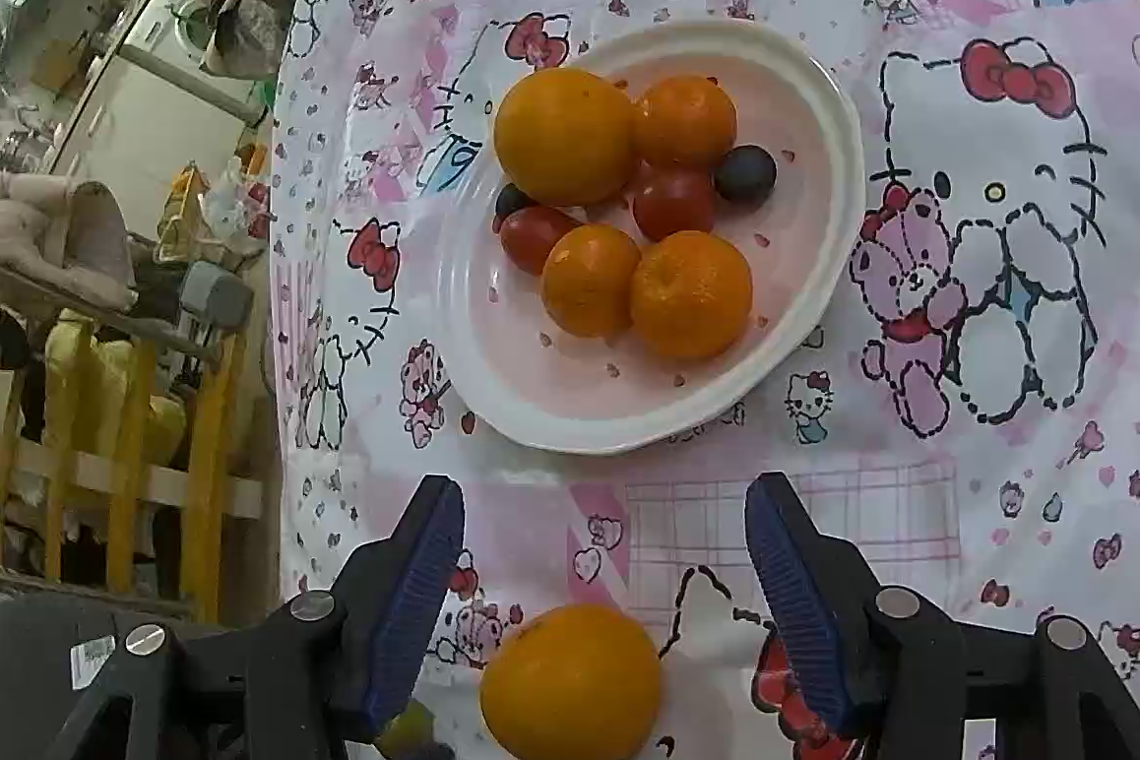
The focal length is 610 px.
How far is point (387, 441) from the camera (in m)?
0.285
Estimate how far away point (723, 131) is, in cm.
22.8
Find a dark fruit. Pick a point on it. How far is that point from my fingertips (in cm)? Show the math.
Where the fingertips would meet: at (609, 501), depth ≈ 12.9 cm
Dark fruit: at (745, 177), depth ≈ 22.1 cm
Forward = object depth - fingertip depth = 22.1 - 12.9 = 9.2 cm
Right of the fingertips ≈ 5.2 cm
Down from the fingertips ≈ -9.6 cm
Straight-line distance = √(forward² + right² + down²) = √(9.2² + 5.2² + (-9.6)²) = 14.3 cm
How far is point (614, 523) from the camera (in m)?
0.221
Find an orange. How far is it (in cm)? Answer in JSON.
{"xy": [570, 688], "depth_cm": 16.5}
